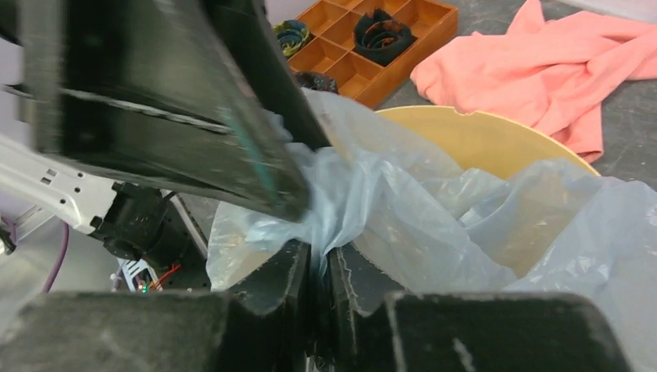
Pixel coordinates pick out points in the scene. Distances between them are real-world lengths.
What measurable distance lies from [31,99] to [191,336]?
4.34 inches

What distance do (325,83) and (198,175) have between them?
471mm

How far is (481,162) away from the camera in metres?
0.262

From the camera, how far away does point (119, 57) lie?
0.110 meters

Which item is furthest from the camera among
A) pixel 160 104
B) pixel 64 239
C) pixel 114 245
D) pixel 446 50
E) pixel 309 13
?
pixel 309 13

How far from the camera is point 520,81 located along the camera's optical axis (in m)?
0.488

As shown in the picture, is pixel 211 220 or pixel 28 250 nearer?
pixel 211 220

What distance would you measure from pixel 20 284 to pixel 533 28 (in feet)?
3.014

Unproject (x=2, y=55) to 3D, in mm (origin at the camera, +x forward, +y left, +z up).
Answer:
(532, 487, 195)

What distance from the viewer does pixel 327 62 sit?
0.676 metres

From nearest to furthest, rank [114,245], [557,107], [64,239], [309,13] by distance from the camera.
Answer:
[114,245]
[557,107]
[64,239]
[309,13]

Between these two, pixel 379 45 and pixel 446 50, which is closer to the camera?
pixel 446 50

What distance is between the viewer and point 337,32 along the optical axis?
678mm

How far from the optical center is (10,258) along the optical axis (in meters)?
0.632

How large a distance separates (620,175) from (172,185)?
510mm

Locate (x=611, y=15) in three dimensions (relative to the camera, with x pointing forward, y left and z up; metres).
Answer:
(0.578, -0.447, 0.269)

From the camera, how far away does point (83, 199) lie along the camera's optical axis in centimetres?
40.3

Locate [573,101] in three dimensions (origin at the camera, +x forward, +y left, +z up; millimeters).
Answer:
(479, -321, 111)

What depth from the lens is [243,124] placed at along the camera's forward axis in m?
0.110

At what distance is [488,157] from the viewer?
25.6 cm

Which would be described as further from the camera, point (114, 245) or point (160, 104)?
point (114, 245)

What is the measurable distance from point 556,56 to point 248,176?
21.06 inches

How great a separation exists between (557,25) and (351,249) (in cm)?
60.6
